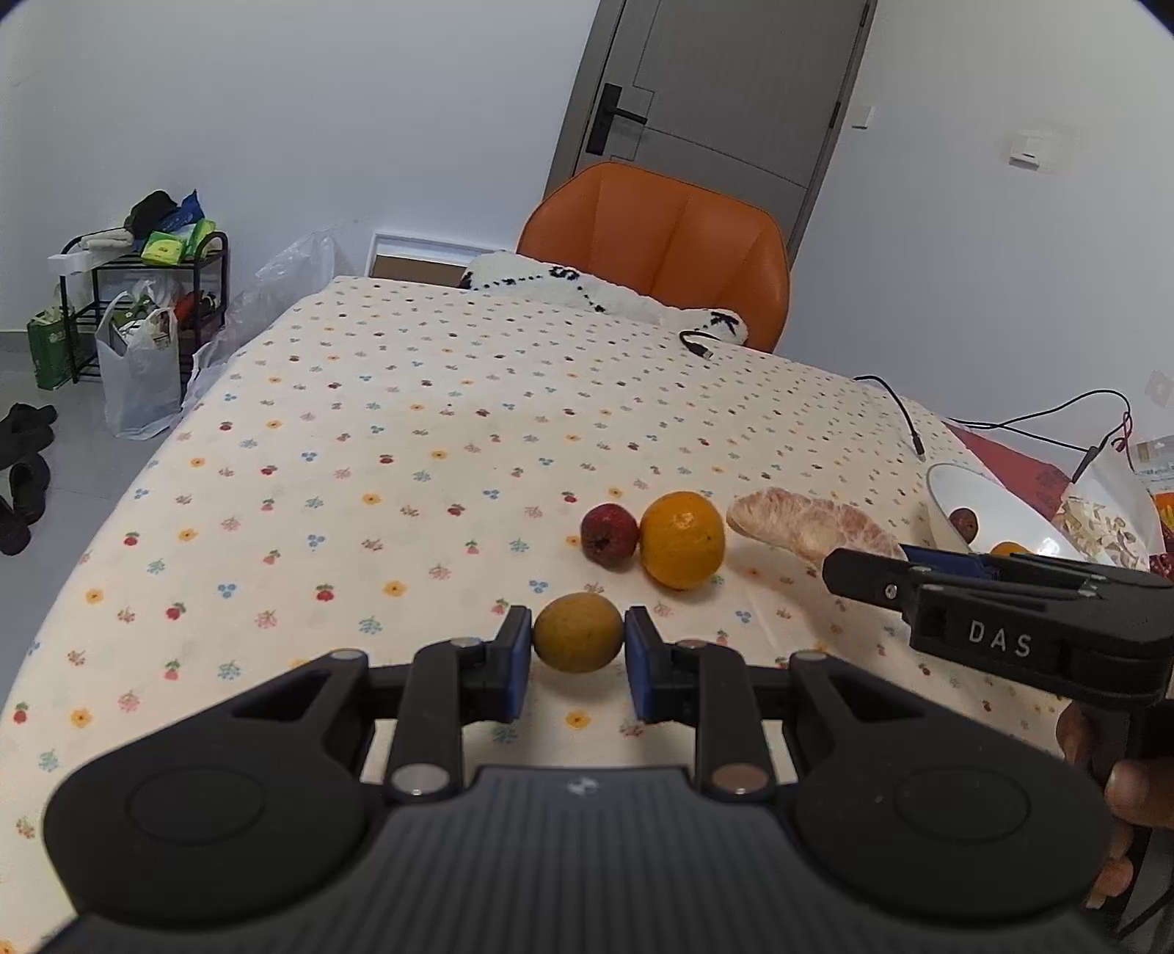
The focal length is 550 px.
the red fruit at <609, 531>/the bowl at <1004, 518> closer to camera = red fruit
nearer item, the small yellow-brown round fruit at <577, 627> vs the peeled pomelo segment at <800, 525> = small yellow-brown round fruit
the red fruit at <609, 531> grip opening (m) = 0.025
